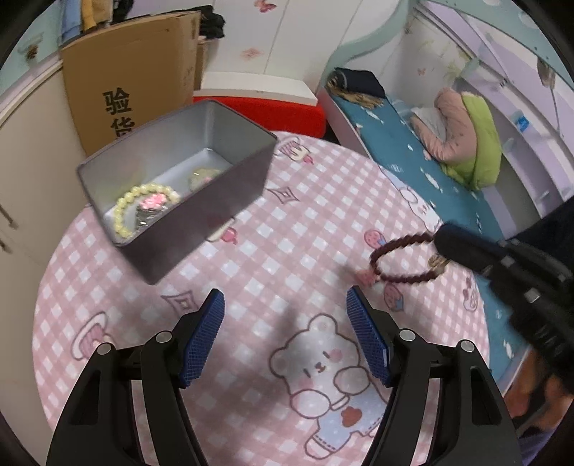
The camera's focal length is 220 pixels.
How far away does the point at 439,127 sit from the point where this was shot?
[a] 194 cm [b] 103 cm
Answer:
[b]
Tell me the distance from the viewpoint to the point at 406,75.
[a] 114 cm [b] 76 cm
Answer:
[a]
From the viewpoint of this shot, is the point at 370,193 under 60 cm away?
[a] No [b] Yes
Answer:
[b]
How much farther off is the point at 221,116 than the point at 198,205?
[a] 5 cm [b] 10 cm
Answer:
[a]
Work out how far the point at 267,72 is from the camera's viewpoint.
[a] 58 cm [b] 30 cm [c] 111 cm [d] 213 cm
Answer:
[c]
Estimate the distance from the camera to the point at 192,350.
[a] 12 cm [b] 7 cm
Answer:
[b]
